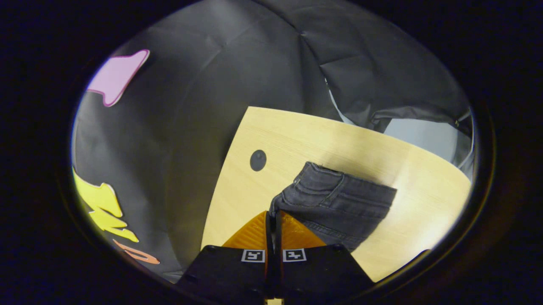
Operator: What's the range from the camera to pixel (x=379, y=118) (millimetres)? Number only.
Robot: 663
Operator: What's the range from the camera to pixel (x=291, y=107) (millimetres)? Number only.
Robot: 467
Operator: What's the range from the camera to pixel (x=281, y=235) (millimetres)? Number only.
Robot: 93
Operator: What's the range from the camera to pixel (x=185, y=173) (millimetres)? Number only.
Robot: 334
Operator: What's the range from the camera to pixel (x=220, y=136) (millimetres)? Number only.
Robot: 389
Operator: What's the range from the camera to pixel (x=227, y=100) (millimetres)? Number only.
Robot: 348
